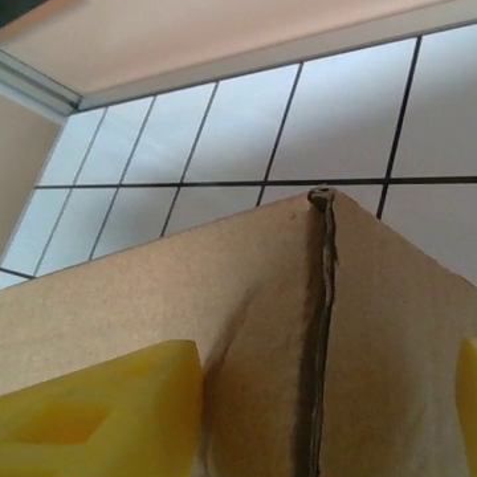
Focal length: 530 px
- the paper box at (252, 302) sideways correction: 13 millimetres to the left.
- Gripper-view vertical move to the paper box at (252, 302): Up.
